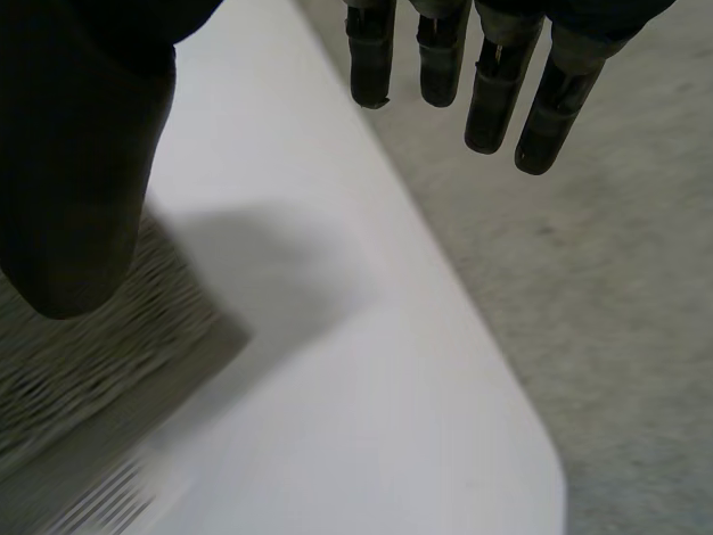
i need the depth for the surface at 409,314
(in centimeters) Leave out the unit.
39.1
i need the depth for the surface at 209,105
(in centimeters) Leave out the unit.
30.8
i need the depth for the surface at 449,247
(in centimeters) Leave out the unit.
50.7
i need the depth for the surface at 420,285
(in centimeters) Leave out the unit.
43.3
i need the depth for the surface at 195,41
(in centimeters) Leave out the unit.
32.6
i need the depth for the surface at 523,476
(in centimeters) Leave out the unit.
41.9
